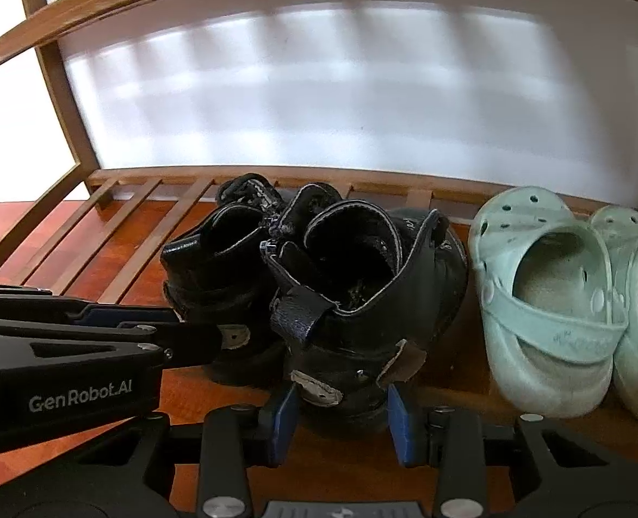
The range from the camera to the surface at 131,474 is 6.0 centimeters.
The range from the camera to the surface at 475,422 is 8.3 centimeters.
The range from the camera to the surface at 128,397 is 9.4 centimeters.
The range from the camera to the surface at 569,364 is 16.0 centimeters.
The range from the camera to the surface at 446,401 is 19.1 centimeters.
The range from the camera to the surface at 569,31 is 22.6 centimeters.
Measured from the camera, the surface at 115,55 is 35.4 centimeters away.
